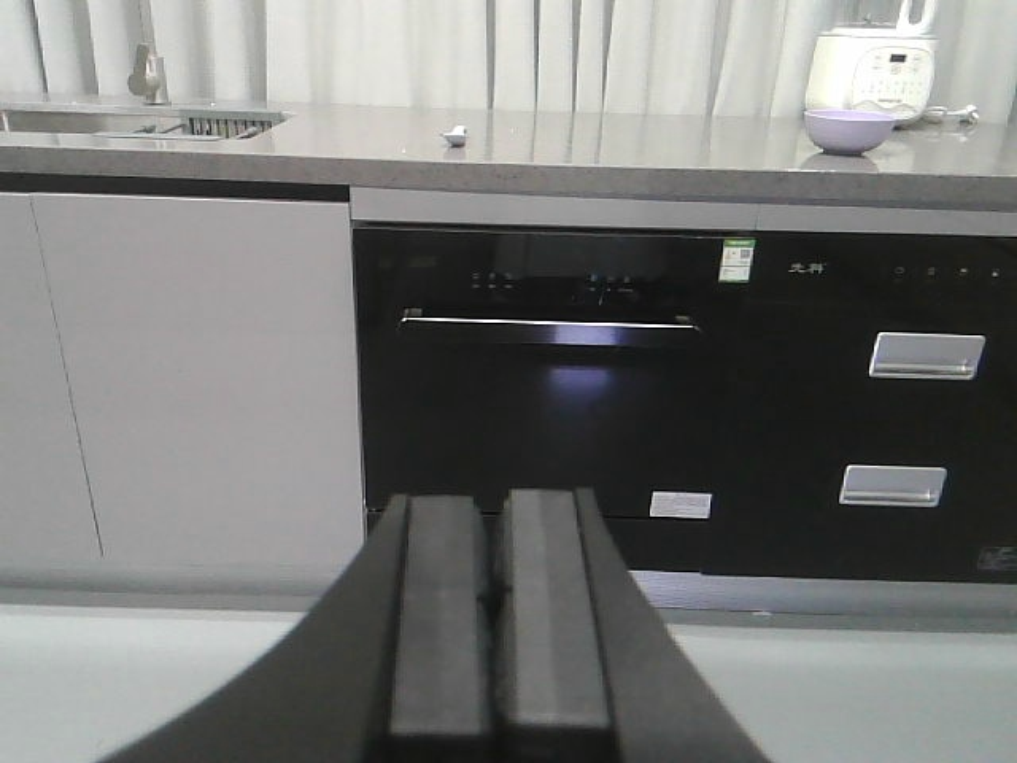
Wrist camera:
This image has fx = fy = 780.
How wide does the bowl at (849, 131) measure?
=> roughly 6.7 centimeters
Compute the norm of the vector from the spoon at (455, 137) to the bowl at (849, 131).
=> roughly 58.6 centimeters
